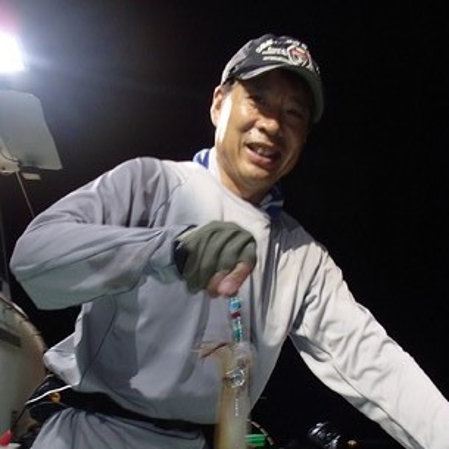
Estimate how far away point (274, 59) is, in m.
0.910
